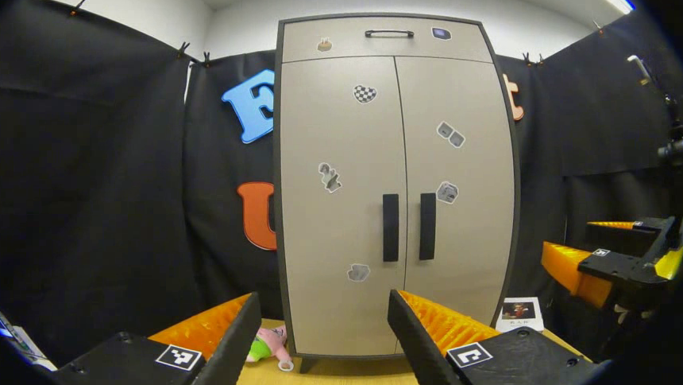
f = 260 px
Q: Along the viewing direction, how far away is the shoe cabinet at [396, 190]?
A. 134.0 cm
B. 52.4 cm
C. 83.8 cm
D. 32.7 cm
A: B
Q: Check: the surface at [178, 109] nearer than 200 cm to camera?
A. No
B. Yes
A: B
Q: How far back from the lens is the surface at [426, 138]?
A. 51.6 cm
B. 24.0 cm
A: A
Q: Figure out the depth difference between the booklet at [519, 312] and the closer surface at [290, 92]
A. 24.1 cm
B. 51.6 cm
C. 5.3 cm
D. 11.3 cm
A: D
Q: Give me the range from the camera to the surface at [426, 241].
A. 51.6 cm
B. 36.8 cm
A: A
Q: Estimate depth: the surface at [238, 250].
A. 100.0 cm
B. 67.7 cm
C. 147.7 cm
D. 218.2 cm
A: A
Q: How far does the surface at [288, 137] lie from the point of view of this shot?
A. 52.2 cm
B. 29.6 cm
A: A
